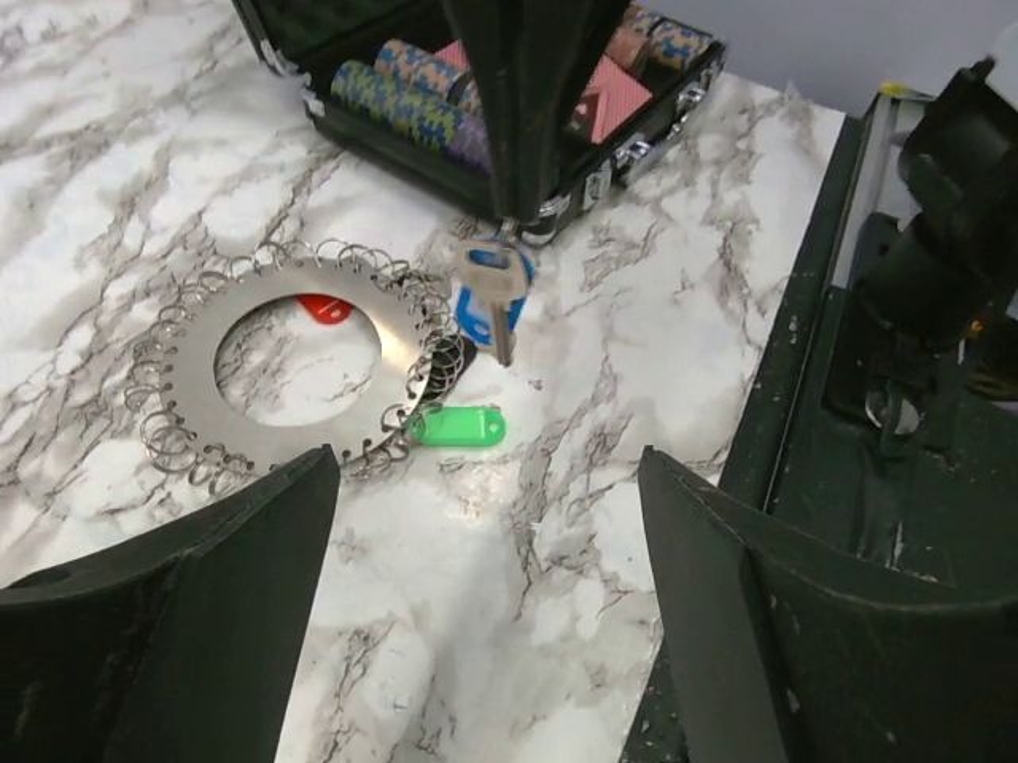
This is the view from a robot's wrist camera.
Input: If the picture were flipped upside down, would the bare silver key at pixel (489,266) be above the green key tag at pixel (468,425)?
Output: no
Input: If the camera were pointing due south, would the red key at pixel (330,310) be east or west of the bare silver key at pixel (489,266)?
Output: east
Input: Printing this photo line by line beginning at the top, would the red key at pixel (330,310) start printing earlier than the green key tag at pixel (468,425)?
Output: yes
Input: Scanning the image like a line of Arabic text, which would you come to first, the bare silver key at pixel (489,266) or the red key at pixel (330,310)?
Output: the bare silver key
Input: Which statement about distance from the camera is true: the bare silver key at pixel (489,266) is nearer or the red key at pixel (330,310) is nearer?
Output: the bare silver key is nearer
